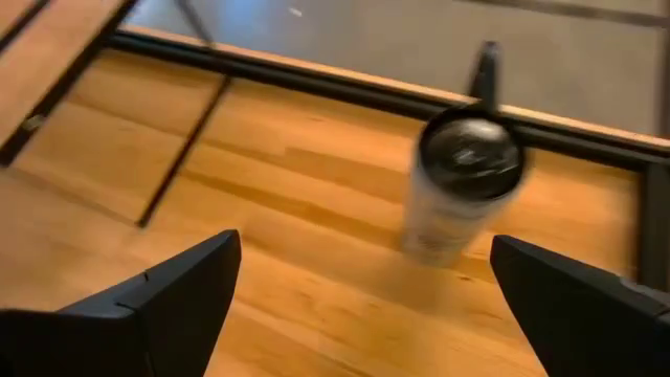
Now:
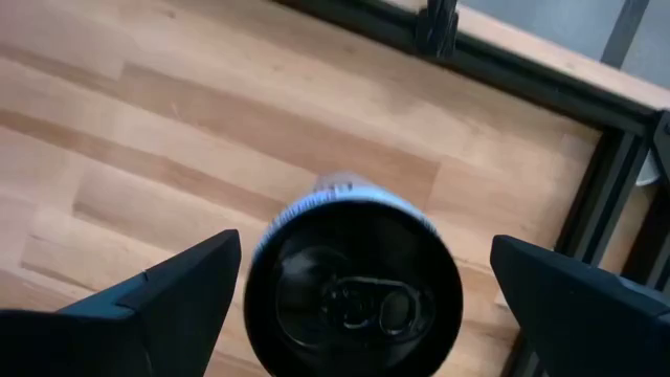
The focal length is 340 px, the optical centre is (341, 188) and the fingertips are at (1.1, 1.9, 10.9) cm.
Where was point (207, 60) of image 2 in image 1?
[340, 143]
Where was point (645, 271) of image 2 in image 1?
out of view
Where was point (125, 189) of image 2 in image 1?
[278, 224]
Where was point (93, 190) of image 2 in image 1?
[256, 225]
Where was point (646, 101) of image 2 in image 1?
[664, 146]
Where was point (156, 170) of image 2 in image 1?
[301, 210]
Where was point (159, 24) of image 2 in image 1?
[309, 125]
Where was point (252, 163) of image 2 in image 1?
[369, 204]
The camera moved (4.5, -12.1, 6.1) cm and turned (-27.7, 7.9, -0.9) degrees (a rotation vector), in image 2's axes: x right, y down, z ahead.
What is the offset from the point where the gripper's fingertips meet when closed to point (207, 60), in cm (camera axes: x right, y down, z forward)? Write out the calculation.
Match in image 1: (340, 143)
Lens distortion: small
Corrected for the turn = (340, 143) rotated by (27.7, -7.9, 0.9) degrees = (289, -55)
Disparity in y = -55 - 60 = -115 px
Pixels from centre = -55 - 188 = -243 px
Depth = (focal length × move down - pixels from centre × move ahead) / disparity = (340 × (-12.1) - (-243) × 6.1) / (-115) = (-4114 - (-1482.3)) / (-115) = -2631.7 / (-115) = 22.9 cm
Right of the camera = (x - centre x) × depth / focal length = (207 - 341) × 22.9 / 340 = -9.0 cm
Down from the camera = (y - centre y) × depth / focal length = (60 - 188) × 22.9 / 340 = -8.6 cm
From the fingertips = (right, down, depth) - fingertips = (-9.0, -8.6, 22.9) - (1.1, 1.9, 10.9) = (-10.1, -10.5, 12.0) cm
Would the fingertips close on that exact spot? no
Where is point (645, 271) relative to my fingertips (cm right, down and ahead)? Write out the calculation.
Match in image 1: out of view, so can't triangulate
Depth by eye ≈ 23.7 cm
Right of the camera ≈ 21.5 cm
Down from the camera ≈ 5.9 cm
From the fingertips = (right, down, depth) - fingertips = (21.5, 5.9, 23.7) - (1.1, 1.9, 10.9) = (20.4, 4.0, 12.8) cm
Would the fingertips close on that exact spot? no
